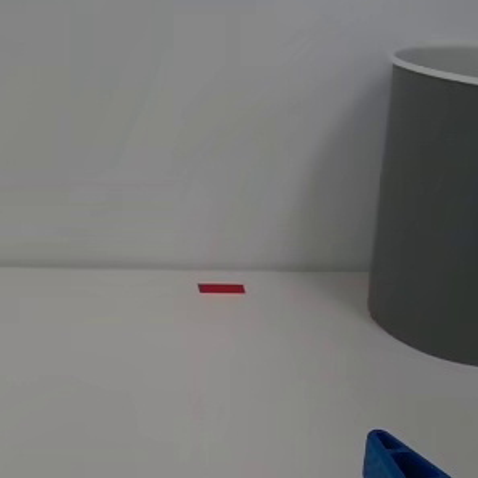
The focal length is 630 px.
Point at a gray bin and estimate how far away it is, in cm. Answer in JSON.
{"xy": [454, 227], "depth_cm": 47.0}
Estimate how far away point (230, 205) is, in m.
0.64
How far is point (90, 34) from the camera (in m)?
0.56
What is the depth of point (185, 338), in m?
0.54
